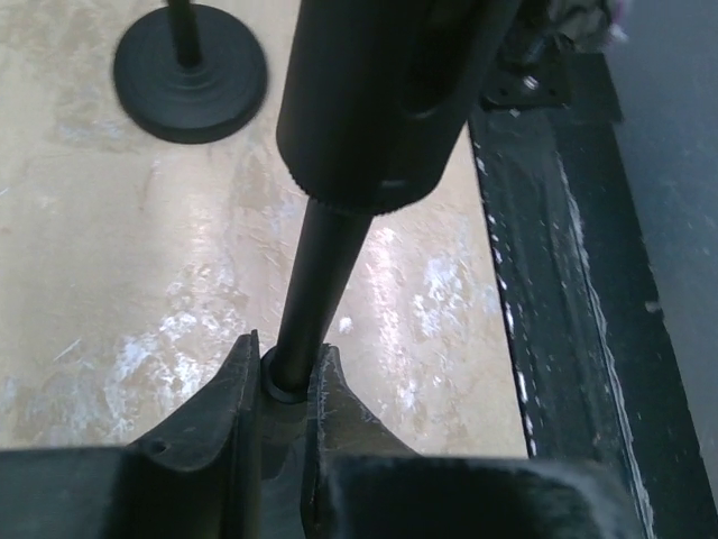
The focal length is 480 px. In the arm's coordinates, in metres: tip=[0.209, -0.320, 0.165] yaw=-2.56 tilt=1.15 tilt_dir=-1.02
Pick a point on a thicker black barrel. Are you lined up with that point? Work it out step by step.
Thicker black barrel: at (376, 101)
Spot straight below the gripper: (290, 352)
Error right in the image ≈ 0.008 m
Error up in the image ≈ 0.019 m
Image right, in the arm's axes = (cos(yaw), sin(yaw)) = (cos(-2.56), sin(-2.56)) = (-0.836, -0.549)
Image up, in the arm's axes = (-sin(yaw), cos(yaw)) = (0.549, -0.836)
Move = error right · image right + error up · image up = 0.008 · (-0.836, -0.549) + 0.019 · (0.549, -0.836) = (0.004, -0.020) m
Goal = tip + move = (0.209, -0.320) + (0.004, -0.020) = (0.213, -0.340) m
Distance to move = √(0.004² + (-0.020)²) = 0.02040 m
Lined up (within 0.02 m)? 0.02040 ≥ 0.02, so no
